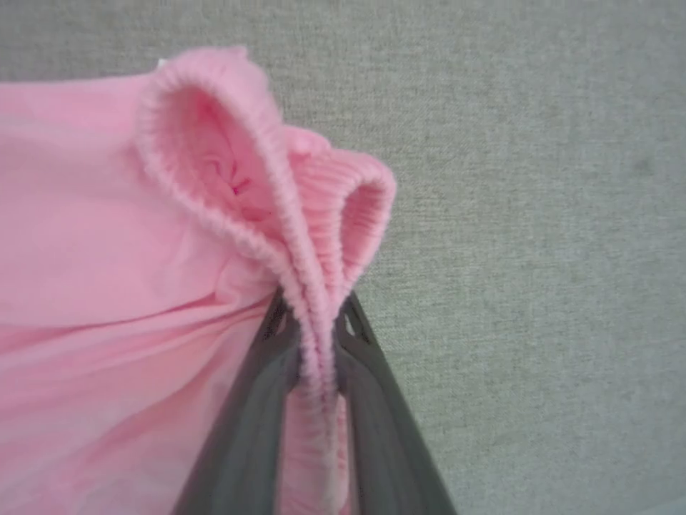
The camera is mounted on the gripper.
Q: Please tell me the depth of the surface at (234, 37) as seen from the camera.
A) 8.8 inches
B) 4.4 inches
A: B
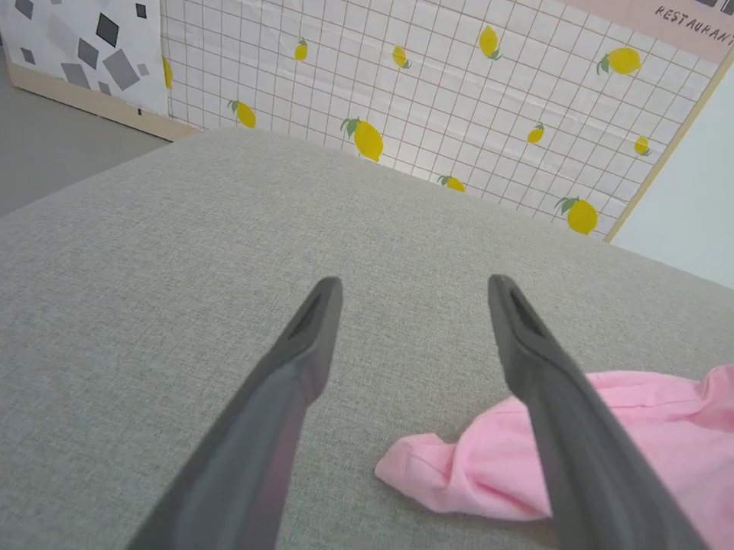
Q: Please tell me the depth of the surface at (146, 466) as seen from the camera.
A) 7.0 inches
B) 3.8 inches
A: A
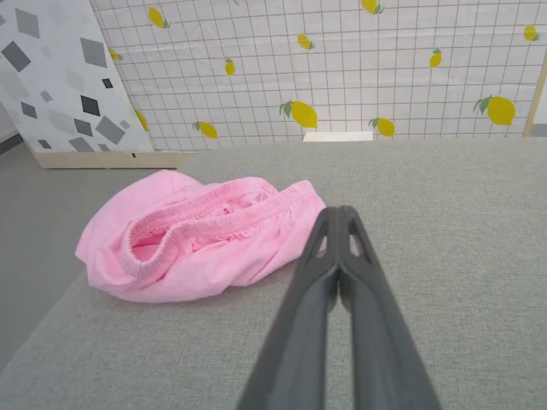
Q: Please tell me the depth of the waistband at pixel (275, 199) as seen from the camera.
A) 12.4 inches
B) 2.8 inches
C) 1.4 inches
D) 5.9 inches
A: A
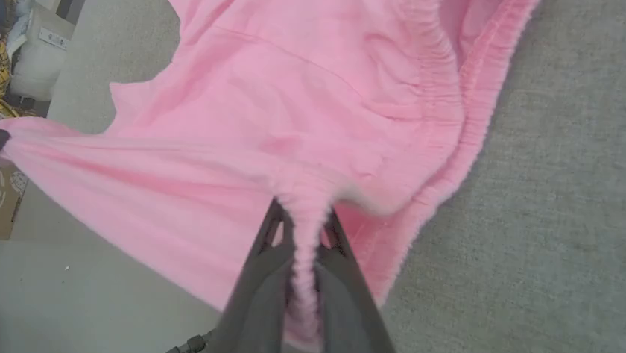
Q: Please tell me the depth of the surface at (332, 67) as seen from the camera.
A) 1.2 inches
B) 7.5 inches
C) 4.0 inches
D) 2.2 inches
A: B
